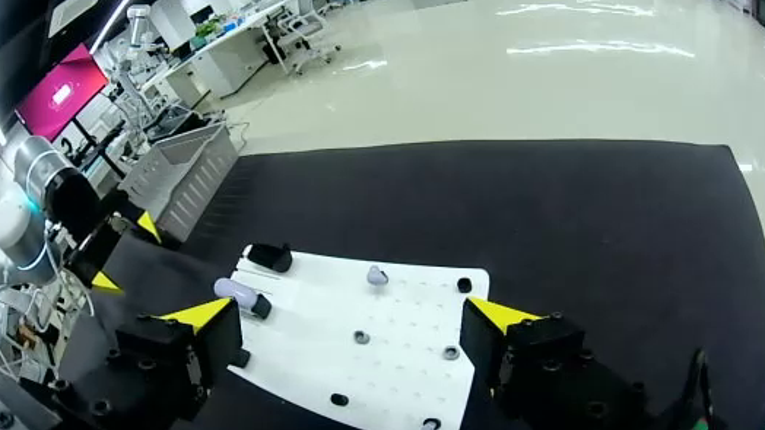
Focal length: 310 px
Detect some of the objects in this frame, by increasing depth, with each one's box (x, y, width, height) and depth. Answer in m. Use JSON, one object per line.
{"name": "grey plastic peg", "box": [366, 265, 22, 21], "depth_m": 0.262}
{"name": "black plastic part", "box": [247, 243, 45, 30], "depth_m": 0.322}
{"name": "grey plastic crate", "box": [121, 125, 117, 117], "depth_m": 0.659}
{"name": "white desk", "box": [140, 0, 148, 106], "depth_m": 3.474}

